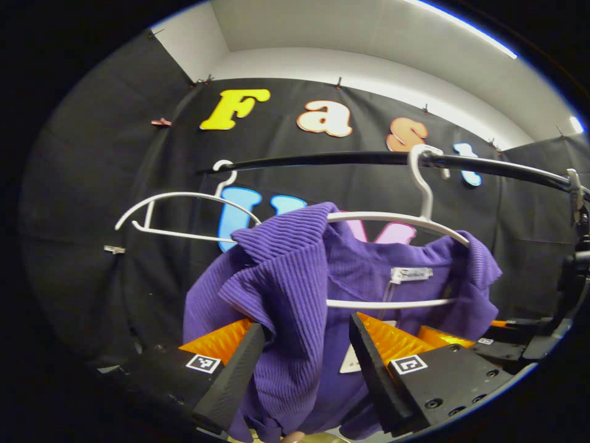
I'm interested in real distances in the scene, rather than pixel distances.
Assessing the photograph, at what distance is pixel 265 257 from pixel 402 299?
152 millimetres

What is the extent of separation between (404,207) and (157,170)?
1.101m

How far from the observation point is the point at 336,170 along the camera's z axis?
0.681 metres

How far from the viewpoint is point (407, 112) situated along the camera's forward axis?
0.706 meters

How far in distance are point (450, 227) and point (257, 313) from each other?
0.810 m

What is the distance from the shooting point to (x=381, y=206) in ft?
2.139

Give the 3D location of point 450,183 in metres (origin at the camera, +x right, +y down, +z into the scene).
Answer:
(0.649, -0.190, 0.625)

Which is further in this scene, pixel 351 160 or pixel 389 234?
pixel 389 234

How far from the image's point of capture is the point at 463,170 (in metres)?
0.139

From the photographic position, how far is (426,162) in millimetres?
160

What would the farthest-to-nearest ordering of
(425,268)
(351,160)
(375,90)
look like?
1. (375,90)
2. (351,160)
3. (425,268)

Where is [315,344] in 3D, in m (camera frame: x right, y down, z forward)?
(0.013, 0.099, 0.113)

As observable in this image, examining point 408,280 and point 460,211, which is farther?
point 460,211

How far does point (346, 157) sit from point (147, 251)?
3.120ft

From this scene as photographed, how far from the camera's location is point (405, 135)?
680 millimetres

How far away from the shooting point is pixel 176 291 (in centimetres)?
70.6

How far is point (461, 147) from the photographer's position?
635 millimetres

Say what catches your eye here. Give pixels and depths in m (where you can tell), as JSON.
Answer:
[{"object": "purple ribbed garment", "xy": [292, 290], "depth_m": 0.118}, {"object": "dark rail", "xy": [346, 159], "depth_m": 0.218}, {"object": "bare hanger", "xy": [175, 212]}]
